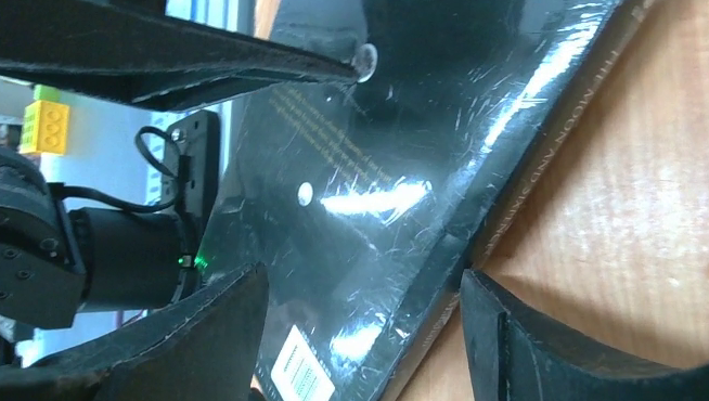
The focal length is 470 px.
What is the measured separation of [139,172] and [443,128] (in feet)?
1.14

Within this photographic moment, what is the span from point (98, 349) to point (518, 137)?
0.353ft

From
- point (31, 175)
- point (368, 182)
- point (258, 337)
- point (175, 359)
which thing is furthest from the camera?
point (31, 175)

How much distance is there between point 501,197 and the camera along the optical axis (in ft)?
0.43

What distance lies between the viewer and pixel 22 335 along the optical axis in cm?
62.1

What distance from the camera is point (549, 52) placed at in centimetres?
11.9

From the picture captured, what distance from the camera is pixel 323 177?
0.616 ft

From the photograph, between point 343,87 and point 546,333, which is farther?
point 343,87

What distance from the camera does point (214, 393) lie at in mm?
102

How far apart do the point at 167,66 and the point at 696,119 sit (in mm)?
145

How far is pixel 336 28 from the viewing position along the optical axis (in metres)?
0.19

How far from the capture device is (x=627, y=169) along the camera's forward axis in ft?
0.42

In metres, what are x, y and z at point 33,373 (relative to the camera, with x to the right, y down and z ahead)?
(-0.040, 0.022, 0.059)

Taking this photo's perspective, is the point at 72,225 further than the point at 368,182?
Yes

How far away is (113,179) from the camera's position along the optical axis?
46.8cm

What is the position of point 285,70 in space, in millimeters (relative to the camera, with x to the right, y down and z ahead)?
(-23, -43, 159)

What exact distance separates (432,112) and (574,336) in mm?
85

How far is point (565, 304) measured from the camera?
0.446 ft

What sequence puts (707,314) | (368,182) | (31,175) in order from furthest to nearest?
1. (31,175)
2. (368,182)
3. (707,314)

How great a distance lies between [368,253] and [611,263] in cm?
7.9

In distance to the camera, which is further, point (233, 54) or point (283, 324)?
point (283, 324)

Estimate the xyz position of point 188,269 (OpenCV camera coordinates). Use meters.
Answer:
(-0.101, 0.042, 0.289)

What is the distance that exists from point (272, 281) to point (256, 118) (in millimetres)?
79
